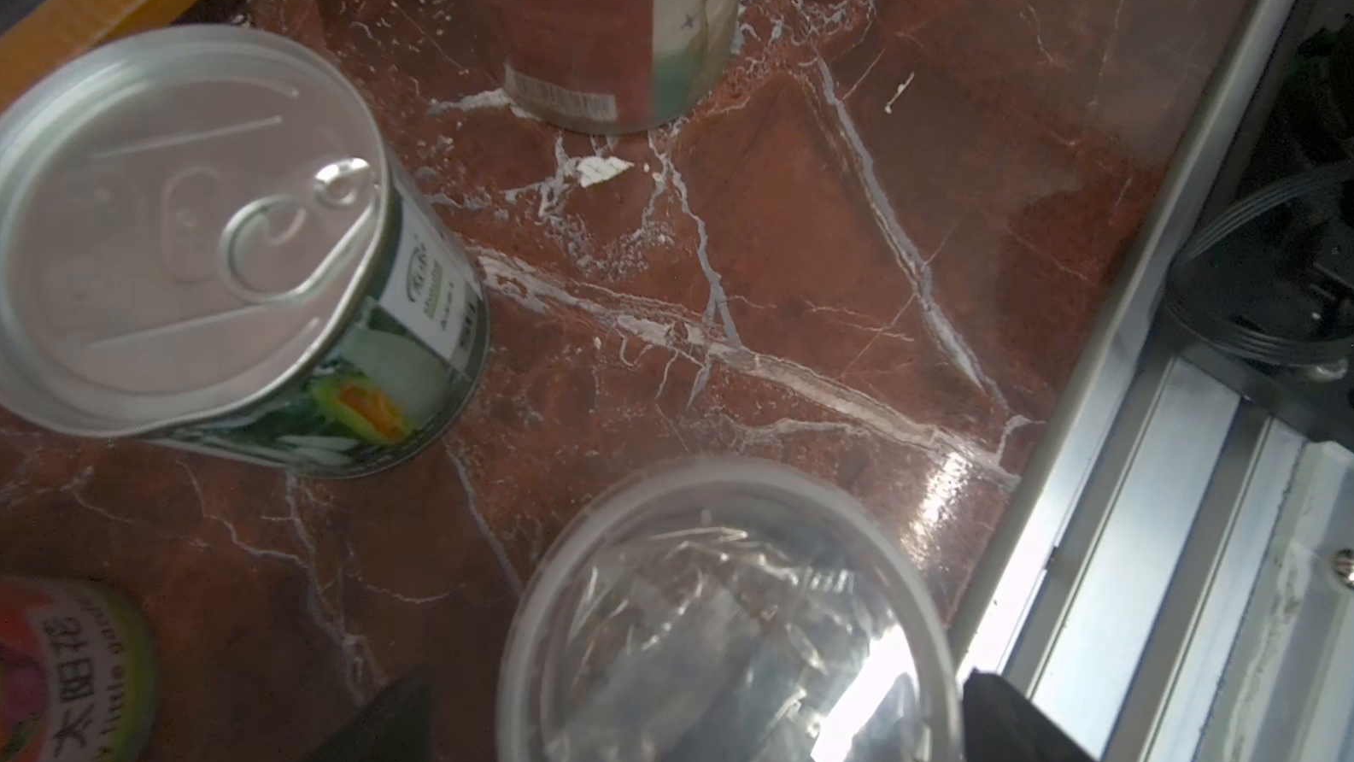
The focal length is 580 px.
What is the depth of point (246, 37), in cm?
11.0
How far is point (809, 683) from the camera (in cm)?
8.8
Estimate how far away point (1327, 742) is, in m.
0.14
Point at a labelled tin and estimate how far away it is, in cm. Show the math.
Pixel: (208, 282)
Opposite edges: (185, 448), (258, 31)
Size in the image = sqrt((258 - 185)^2 + (448 - 31)^2) = 423 px
Actual size: about 7.5 cm
Depth = focal length * actual size / size in the image = 580 * 7.5 / 423 = 10.3 cm
